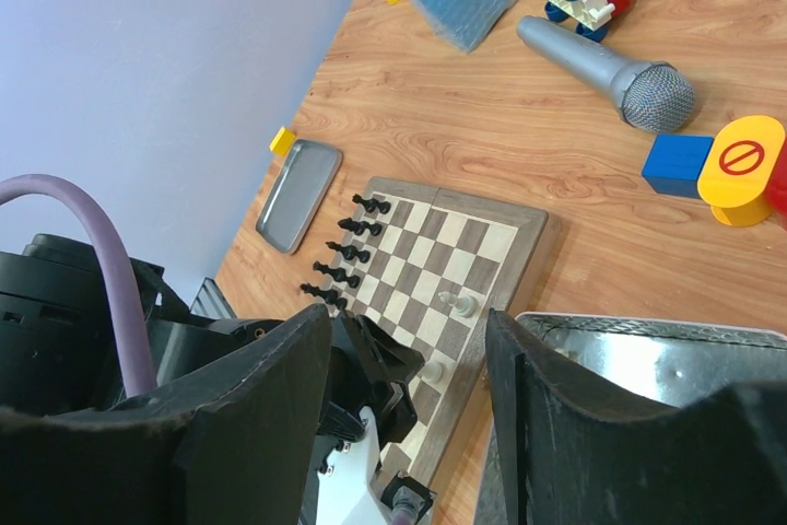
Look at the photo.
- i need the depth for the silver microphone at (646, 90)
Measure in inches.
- 13.2 inches
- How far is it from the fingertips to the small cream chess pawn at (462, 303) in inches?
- 10.6 inches
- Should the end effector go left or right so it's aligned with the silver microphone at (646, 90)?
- right
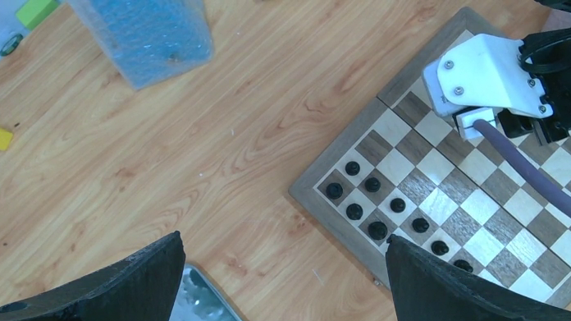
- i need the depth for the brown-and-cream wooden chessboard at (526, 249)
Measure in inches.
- 14.3 inches
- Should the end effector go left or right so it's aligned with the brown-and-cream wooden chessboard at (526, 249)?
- right
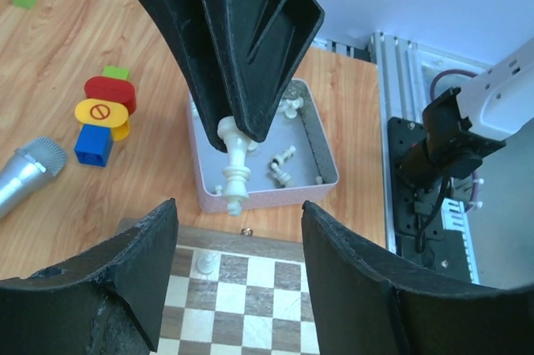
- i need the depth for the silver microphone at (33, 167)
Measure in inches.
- 14.2 inches
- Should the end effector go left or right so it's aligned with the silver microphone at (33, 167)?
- left
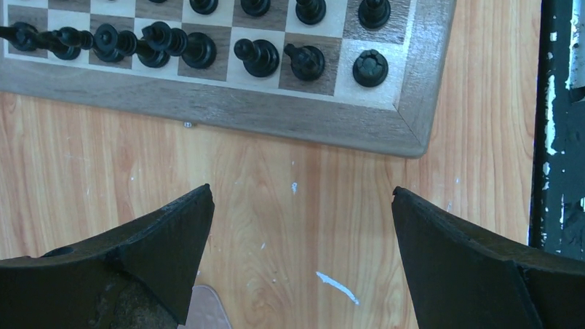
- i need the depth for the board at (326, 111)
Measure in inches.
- 6.6 inches
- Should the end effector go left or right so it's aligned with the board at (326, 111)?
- right
